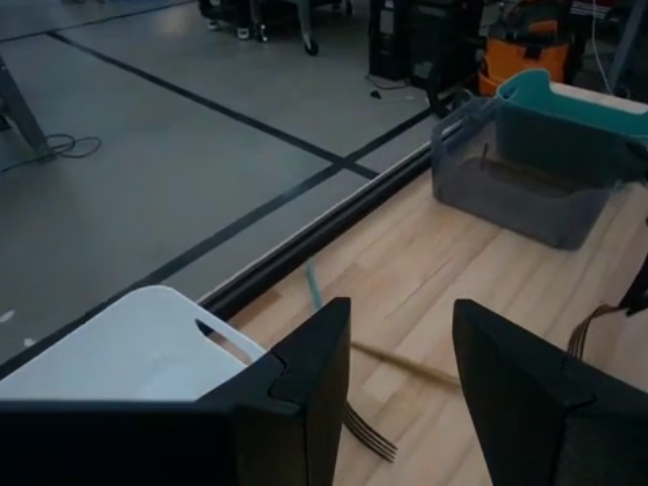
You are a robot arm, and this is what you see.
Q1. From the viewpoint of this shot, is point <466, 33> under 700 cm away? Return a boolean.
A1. true

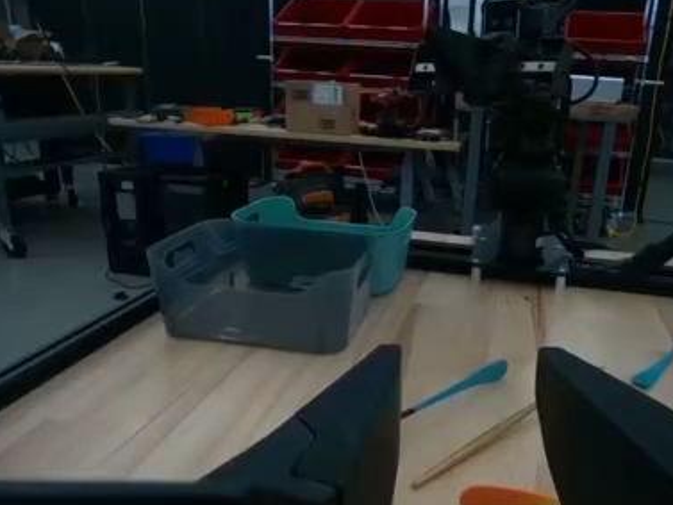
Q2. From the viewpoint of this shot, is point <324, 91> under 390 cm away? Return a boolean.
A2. true

